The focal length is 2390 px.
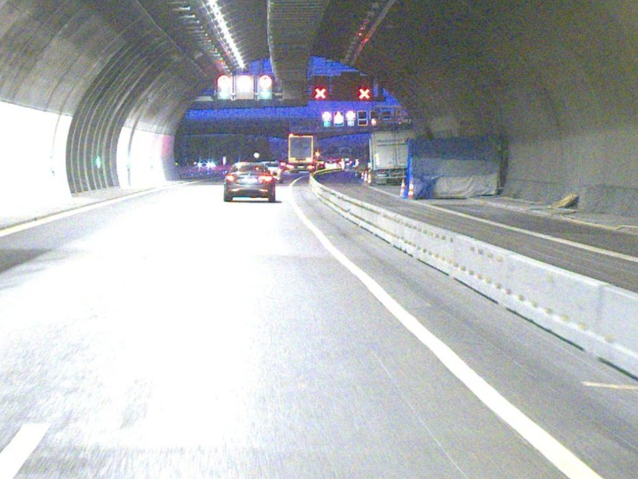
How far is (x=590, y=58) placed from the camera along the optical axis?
68.0 m

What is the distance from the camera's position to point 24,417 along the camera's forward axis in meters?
14.4

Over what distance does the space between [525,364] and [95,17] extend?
49992mm

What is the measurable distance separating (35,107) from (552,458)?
5537 cm

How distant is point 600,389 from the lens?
16.3 metres

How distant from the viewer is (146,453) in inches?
501

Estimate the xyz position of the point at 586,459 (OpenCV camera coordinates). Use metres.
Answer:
(1.40, 1.13, 12.53)

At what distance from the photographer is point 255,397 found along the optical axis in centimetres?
1565

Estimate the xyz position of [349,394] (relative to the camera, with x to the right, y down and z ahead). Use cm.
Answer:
(20, 102, 1591)

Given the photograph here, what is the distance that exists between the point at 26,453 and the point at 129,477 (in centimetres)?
112

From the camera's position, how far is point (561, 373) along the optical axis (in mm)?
17581

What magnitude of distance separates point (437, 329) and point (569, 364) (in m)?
3.34

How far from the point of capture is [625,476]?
1190 cm

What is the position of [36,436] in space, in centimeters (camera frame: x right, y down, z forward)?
(-159, 110, 1345)

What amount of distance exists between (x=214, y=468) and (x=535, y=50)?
217ft

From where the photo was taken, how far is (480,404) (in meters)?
15.4

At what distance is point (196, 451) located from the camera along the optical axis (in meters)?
12.8
